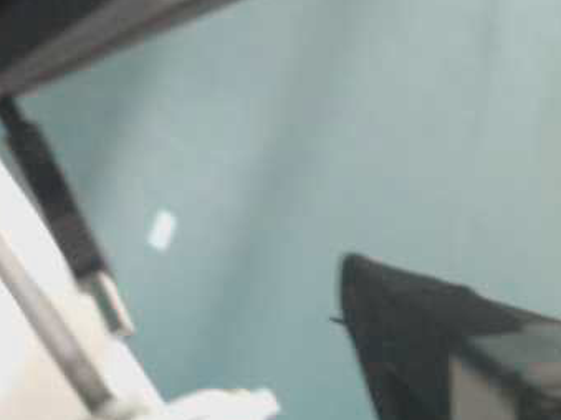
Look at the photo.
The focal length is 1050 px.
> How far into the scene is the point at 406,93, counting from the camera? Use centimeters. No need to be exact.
Relative to the camera, the point at 406,93 sits at a depth of 39 cm.
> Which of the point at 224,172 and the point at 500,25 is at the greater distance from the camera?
Of the point at 224,172 and the point at 500,25, the more remote from the camera is the point at 500,25.
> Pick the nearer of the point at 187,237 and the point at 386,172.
Between the point at 187,237 and the point at 386,172, the lens is nearest to the point at 187,237.
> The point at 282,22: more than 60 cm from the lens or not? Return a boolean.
False
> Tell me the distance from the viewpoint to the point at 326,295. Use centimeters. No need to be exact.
The camera sees the point at 326,295 at a depth of 33 cm.
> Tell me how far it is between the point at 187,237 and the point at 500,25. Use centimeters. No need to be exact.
A string stretched from the point at 187,237 to the point at 500,25 would measure 20 cm.
